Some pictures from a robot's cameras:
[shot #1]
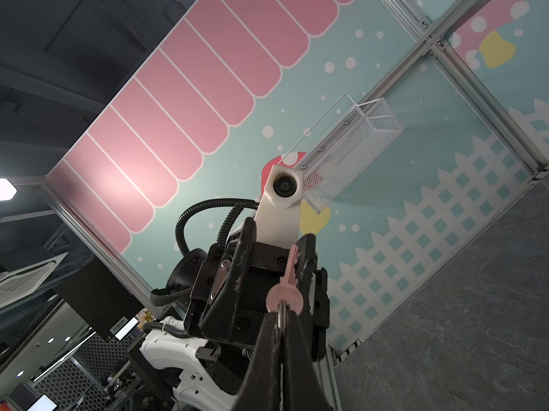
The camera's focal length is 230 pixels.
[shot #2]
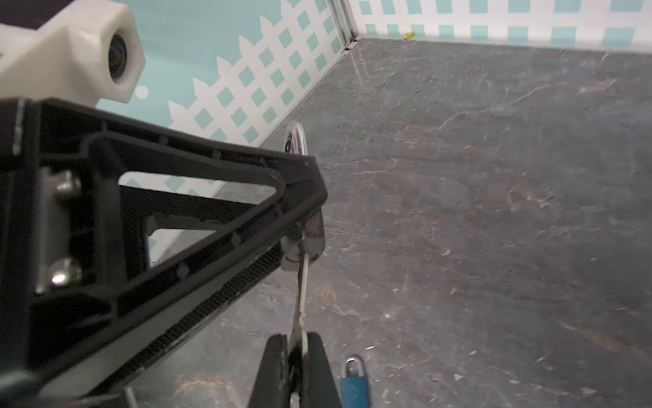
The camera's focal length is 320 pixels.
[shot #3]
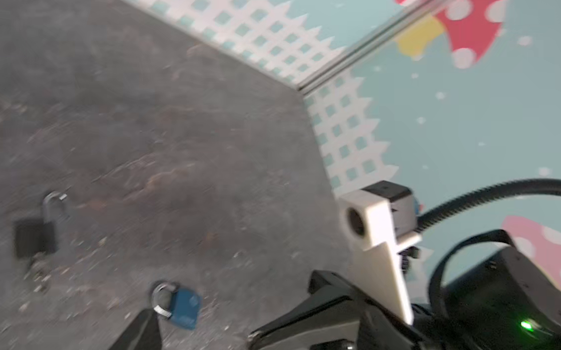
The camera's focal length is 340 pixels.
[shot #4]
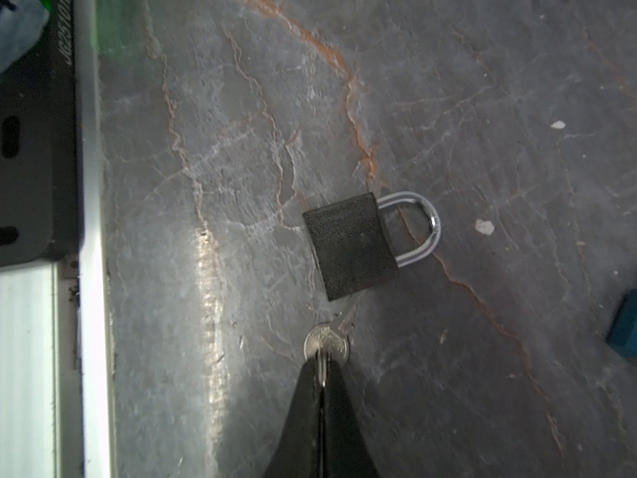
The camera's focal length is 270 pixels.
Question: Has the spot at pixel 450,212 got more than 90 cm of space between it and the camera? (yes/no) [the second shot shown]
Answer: no

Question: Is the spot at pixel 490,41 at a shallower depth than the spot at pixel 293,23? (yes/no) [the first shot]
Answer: yes

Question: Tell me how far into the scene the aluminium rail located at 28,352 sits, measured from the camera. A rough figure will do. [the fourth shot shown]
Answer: ~10 cm

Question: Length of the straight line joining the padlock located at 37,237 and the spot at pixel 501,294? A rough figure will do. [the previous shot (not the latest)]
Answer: ~39 cm

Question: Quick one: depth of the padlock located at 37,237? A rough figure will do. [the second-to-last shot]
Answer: ~31 cm

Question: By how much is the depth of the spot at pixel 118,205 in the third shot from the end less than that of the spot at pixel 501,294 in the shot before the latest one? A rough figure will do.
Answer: 16 cm

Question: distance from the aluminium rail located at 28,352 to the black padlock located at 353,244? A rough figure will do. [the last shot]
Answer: ~12 cm

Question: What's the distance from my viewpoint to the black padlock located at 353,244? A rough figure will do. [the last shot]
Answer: ~10 cm

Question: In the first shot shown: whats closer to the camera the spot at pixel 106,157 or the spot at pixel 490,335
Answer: the spot at pixel 490,335

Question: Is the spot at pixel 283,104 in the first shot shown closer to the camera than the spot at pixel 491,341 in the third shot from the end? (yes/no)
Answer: no

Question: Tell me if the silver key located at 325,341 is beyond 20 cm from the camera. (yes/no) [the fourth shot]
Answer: no

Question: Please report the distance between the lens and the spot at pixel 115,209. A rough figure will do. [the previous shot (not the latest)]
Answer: ~39 cm

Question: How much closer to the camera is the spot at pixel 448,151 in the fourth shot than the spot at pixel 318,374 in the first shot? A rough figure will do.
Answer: 52 cm

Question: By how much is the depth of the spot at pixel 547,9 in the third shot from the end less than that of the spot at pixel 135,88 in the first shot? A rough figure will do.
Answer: 19 cm

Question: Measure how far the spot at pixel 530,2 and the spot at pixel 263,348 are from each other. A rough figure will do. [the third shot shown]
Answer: ~80 cm

